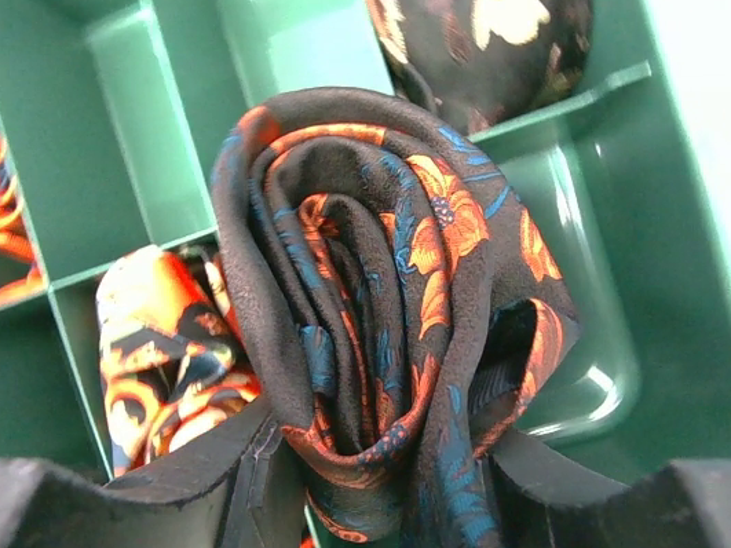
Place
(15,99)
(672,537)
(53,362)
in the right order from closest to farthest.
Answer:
(672,537), (15,99), (53,362)

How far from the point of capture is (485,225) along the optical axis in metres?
0.111

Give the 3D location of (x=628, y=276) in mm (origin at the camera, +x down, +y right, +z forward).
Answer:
(1, 92, 189)

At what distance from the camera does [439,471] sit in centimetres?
7.9

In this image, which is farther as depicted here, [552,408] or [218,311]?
[552,408]

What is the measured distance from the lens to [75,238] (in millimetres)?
189

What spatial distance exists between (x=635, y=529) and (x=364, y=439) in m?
0.075

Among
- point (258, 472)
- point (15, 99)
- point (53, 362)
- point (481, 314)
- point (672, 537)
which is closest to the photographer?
point (672, 537)

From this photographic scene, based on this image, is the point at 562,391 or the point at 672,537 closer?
the point at 672,537

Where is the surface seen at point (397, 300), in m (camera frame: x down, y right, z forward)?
(0.005, 0.006, 0.109)

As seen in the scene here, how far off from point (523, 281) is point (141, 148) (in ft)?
0.590

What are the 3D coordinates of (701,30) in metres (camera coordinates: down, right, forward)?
(-0.086, 0.118, 0.191)

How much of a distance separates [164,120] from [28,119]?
5.1 centimetres

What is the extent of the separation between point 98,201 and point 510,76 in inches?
6.08

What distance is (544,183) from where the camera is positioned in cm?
20.1

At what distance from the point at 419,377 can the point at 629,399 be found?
0.450 feet

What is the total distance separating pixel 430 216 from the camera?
11.2 cm

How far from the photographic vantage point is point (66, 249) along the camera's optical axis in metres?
0.183

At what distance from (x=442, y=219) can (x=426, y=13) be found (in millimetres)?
74

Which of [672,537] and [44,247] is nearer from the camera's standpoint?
[672,537]

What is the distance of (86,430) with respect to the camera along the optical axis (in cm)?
22.9

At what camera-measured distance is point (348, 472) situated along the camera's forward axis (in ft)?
0.285

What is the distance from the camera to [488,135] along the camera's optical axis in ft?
0.498
